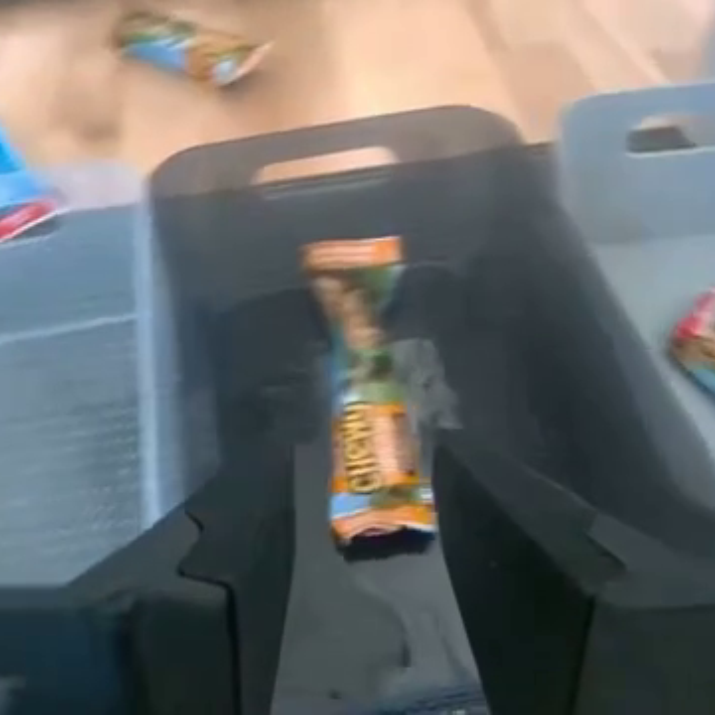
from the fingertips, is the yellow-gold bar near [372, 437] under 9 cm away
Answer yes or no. no
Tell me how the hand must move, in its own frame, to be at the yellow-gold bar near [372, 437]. right: 1.0 cm, down: 5.1 cm, forward: 10.9 cm
